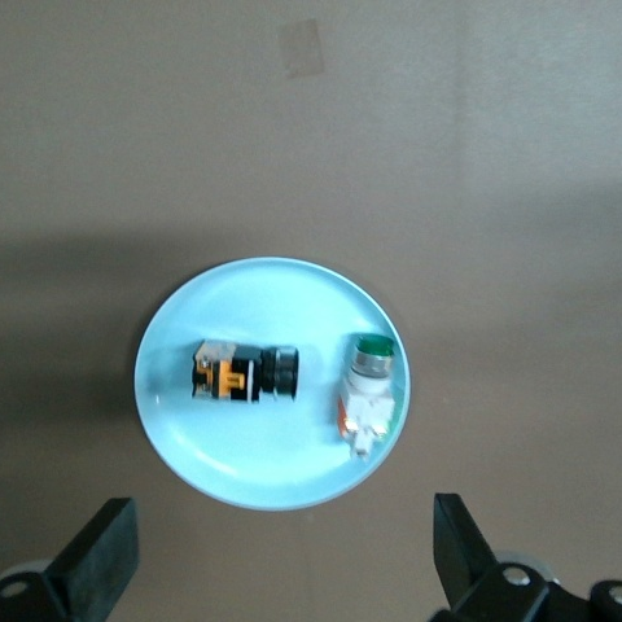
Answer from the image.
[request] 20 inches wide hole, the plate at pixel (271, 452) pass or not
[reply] Yep
